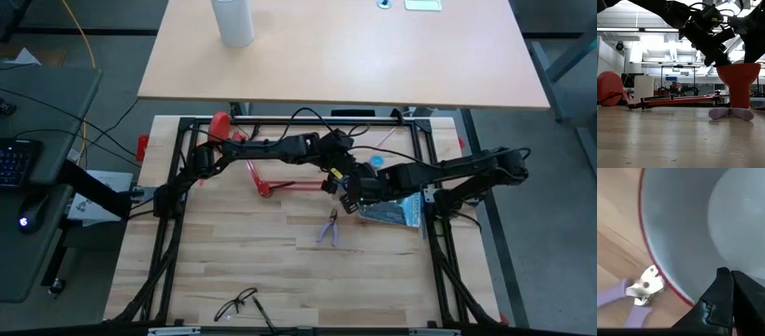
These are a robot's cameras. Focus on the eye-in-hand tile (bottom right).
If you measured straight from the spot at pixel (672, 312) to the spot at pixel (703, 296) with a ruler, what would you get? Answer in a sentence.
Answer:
In the real scene, the spot at pixel (672, 312) and the spot at pixel (703, 296) are separated by 16.7 centimeters, point to point.
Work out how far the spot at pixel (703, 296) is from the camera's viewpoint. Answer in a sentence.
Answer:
In this image, the depth of the spot at pixel (703, 296) is roughly 7.7 centimeters.
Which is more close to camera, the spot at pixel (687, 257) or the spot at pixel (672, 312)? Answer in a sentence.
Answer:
Of the two, the spot at pixel (687, 257) and the spot at pixel (672, 312), the one nearest the camera is the spot at pixel (687, 257).
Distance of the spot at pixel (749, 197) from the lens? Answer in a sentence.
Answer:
The spot at pixel (749, 197) has a depth from the camera of 9.8 centimeters.
